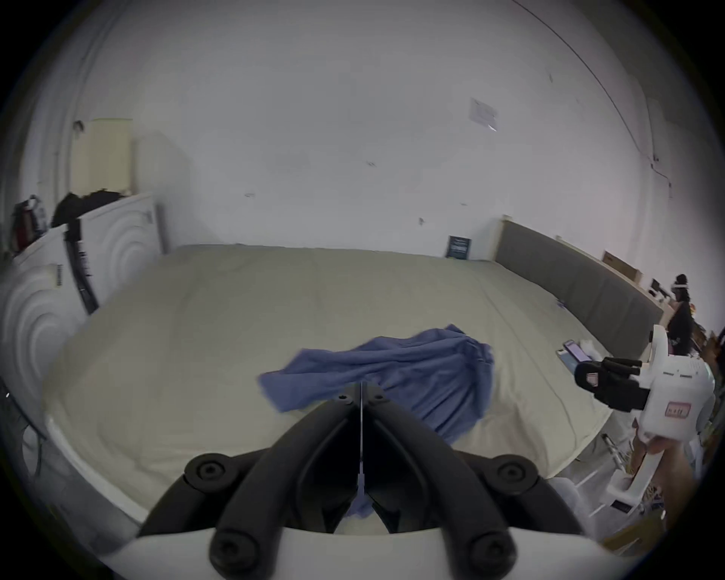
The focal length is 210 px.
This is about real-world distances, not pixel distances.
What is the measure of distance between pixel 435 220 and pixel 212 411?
1.341 metres

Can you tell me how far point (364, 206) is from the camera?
1.123 meters

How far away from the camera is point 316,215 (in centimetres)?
110.2

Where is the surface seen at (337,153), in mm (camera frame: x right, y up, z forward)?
(-135, 718, 968)

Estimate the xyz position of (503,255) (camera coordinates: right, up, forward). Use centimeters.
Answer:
(91.8, 23.2, 119.9)

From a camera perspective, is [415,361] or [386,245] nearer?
[415,361]

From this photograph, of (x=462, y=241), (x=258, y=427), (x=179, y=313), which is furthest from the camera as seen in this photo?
(x=462, y=241)

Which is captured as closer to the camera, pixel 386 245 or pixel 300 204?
pixel 300 204

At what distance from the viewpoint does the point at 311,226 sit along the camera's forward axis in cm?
112.4

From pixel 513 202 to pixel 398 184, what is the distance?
90.8cm

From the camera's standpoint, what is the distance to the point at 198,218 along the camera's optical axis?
97.2cm

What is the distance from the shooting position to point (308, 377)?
40.2 cm

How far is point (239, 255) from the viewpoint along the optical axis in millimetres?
959

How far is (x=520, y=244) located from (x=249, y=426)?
1.463 metres

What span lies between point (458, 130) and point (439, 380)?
4.410ft

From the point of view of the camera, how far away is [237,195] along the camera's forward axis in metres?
0.968

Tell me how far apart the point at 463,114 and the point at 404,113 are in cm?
39.9

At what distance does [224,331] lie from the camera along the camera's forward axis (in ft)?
1.565

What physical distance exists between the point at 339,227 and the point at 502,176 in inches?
45.95

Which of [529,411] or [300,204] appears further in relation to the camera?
[300,204]

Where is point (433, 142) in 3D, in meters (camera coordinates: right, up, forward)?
(0.405, 0.850, 1.000)

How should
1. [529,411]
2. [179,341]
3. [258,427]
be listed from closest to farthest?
[258,427] < [529,411] < [179,341]

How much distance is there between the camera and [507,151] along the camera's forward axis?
3.437ft
